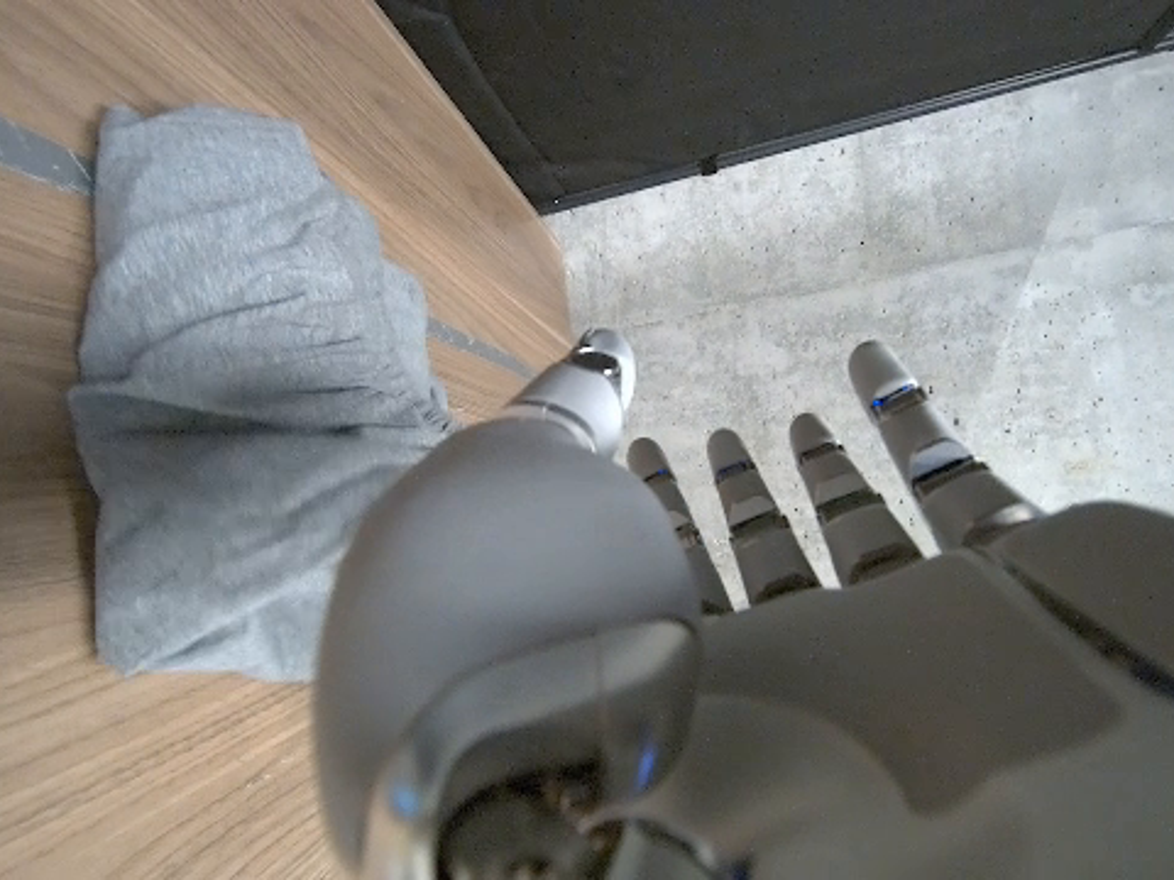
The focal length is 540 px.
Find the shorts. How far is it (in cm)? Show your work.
Pixel: (245, 416)
Edges: (247, 674), (275, 120)
Size in pixels = sqrt((275 - 247)**2 + (674 - 120)**2) = 555 px
Physical size ~ 27.8 cm
Distance from the camera = focal length * physical size / size in pixels = 540 * 27.8 / 555 = 27.0 cm
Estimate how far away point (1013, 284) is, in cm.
84.3
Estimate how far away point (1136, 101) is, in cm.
82.6
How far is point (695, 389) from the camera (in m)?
0.902
